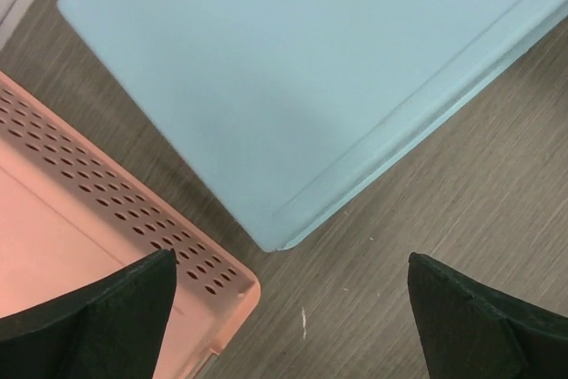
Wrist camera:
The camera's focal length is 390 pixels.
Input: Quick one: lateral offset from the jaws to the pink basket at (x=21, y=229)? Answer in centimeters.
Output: left by 16.1 cm
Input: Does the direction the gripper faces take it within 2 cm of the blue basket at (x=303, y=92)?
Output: yes
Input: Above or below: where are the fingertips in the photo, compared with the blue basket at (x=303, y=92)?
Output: below
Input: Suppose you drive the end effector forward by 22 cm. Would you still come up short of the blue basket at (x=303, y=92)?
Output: no
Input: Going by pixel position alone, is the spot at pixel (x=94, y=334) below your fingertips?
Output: yes
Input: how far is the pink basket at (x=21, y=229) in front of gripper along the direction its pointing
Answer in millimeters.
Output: 58 mm
